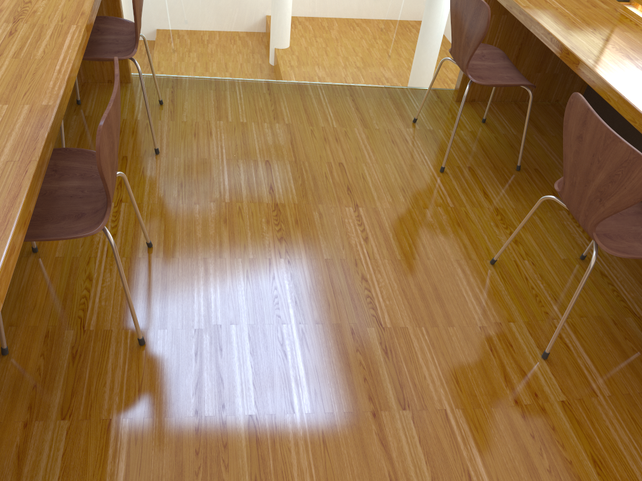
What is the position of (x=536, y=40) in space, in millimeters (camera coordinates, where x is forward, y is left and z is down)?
(2736, -1063, -986)

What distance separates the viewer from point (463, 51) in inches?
87.0

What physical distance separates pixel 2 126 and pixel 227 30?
5.25 ft

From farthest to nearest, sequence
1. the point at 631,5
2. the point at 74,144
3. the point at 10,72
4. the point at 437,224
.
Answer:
the point at 631,5
the point at 74,144
the point at 437,224
the point at 10,72

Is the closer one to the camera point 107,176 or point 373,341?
point 107,176

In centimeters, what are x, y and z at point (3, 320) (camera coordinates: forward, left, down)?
(161, 92, 23)

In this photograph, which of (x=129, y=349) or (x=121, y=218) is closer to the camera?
(x=129, y=349)

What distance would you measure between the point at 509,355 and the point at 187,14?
2.05m

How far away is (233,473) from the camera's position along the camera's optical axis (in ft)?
4.42

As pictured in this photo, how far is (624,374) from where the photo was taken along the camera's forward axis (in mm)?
1685

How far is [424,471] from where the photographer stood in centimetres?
139

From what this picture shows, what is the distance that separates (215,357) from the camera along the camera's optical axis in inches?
62.5

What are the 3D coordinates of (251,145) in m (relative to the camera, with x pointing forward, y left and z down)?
(2.41, 0.30, -0.41)

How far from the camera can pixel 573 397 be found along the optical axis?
5.26 ft

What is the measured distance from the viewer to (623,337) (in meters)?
1.79

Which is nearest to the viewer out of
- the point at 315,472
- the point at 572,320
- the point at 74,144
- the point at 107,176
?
the point at 107,176

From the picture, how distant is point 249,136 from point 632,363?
1700mm

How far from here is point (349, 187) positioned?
7.38ft

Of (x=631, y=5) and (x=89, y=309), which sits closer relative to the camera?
(x=89, y=309)

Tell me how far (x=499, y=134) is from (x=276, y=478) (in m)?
1.98

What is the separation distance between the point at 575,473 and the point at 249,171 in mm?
1541

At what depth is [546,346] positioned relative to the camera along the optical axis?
173 cm

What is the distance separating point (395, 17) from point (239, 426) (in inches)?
82.0
